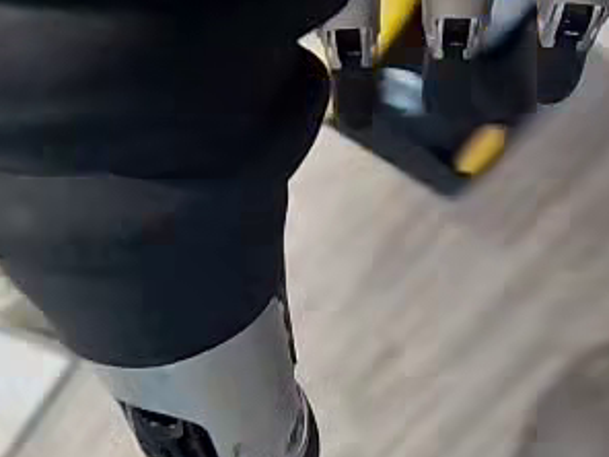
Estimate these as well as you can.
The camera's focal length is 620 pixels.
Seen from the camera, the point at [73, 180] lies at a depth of 3.1in.
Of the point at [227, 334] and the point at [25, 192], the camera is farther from the point at [227, 334].
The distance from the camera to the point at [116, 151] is 2.9in.
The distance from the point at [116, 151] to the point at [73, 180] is 0.3in.
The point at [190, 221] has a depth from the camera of 3.3in.
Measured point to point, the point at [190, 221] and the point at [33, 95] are 1.0in apart.
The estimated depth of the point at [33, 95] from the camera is 2.6in.
